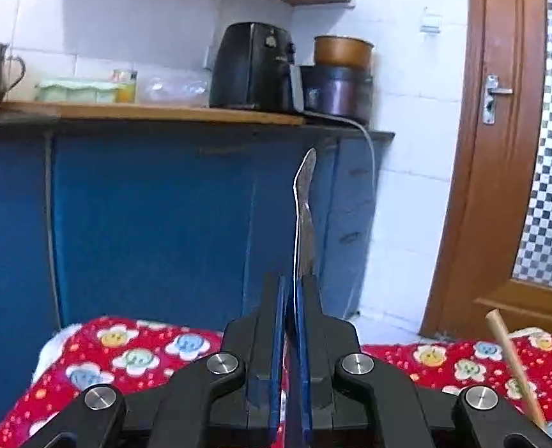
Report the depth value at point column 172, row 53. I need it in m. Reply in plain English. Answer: Approximately 1.162m.
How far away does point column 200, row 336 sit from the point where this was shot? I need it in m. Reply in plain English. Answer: Close to 0.381m.
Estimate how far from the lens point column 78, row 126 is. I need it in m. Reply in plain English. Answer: I'd say 0.511m.
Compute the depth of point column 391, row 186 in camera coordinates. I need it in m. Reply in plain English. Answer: About 1.483m.
